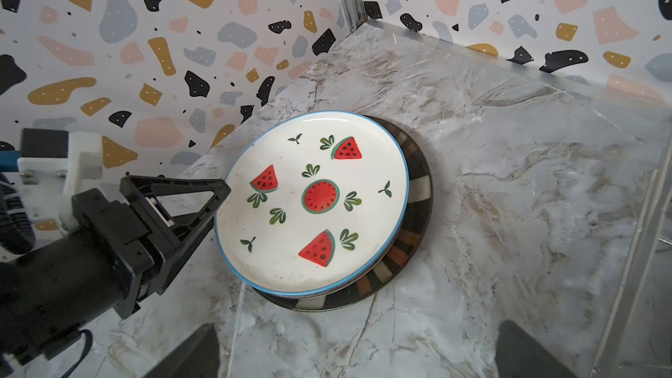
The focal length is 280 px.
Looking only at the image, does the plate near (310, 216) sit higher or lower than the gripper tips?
higher
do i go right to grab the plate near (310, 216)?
nope
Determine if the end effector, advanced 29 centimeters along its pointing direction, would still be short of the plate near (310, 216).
nope
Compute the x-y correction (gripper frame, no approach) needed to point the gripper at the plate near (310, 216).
left: 5.2 centimeters and down: 7.4 centimeters
